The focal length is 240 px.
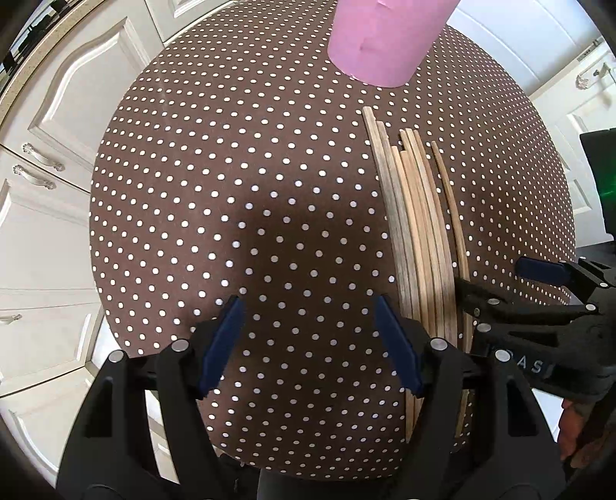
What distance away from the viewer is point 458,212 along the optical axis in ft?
0.47

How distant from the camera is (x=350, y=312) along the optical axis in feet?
0.43

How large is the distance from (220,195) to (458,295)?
0.542 feet

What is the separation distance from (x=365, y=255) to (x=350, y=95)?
0.382ft

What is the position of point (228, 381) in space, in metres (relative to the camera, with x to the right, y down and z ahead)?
(-0.048, 0.086, 0.118)

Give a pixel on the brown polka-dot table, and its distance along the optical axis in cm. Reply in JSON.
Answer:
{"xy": [230, 192], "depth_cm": 13.3}

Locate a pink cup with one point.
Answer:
(385, 39)

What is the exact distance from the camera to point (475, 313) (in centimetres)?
11.0

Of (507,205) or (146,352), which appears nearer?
(146,352)

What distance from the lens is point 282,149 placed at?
14.0 cm

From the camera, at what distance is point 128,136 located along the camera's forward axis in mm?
131

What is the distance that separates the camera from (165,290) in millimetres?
122

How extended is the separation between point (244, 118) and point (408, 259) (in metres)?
0.14

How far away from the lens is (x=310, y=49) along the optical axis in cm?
15.5

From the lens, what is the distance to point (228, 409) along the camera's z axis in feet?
0.38

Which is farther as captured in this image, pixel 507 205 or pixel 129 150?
pixel 507 205

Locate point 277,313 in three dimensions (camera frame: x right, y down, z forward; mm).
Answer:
(-18, 42, 127)

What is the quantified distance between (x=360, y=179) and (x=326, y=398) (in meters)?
0.14

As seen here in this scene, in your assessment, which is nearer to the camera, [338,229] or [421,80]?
[338,229]
